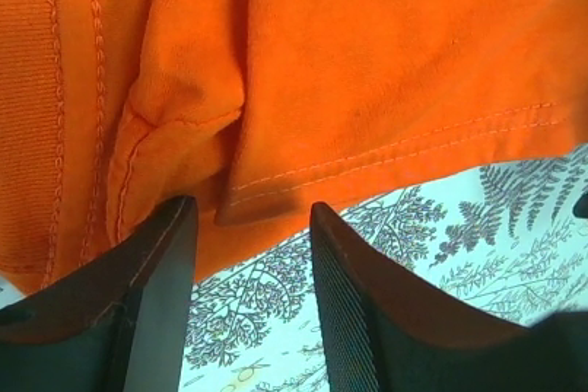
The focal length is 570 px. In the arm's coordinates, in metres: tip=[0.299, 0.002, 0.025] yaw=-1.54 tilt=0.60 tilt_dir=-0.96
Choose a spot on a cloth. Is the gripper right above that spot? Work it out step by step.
Cloth: at (263, 2)
Spot straight below the gripper: (248, 211)
Error right in the image ≈ 0.001 m
Error up in the image ≈ 0.057 m
Image right, in the arm's axes = (cos(yaw), sin(yaw)) = (cos(-1.54), sin(-1.54)) = (0.031, -1.000)
Image up, in the arm's axes = (-sin(yaw), cos(yaw)) = (1.000, 0.031)
Move = error right · image right + error up · image up = 0.001 · (0.031, -1.000) + 0.057 · (1.000, 0.031) = (0.057, 0.001) m
Target = tip + move = (0.299, 0.002) + (0.057, 0.001) = (0.356, 0.003) m
Length of the move = √(0.057² + 0.001²) = 0.057 m
Lined up (within 0.02 m)? 0.057 ≥ 0.02, so no
